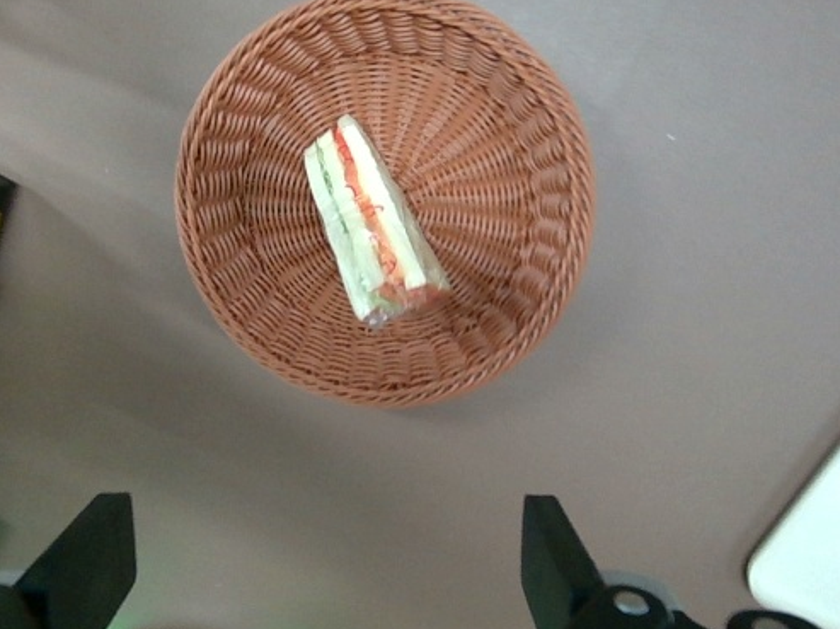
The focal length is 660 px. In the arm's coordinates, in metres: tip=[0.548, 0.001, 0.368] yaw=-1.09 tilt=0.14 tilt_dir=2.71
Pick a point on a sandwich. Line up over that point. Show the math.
Sandwich: at (370, 225)
Spot straight below the gripper: (406, 275)
Gap right in the image ~ -0.025 m
Gap up in the image ~ 0.025 m
Image right, in the arm's axes = (cos(yaw), sin(yaw)) = (cos(-1.09), sin(-1.09)) = (0.462, -0.887)
Image up, in the arm's axes = (-sin(yaw), cos(yaw)) = (0.887, 0.462)
Move = gap right * image right + gap up * image up = -0.025 * (0.462, -0.887) + 0.025 * (0.887, 0.462) = (0.011, 0.034) m
Target = tip + move = (0.548, 0.001) + (0.011, 0.034) = (0.559, 0.035) m
Length of the move = sqrt(0.011**2 + 0.034**2) = 0.036 m
Already lined up (within 0.02 m)? 0.036 >= 0.02, so no
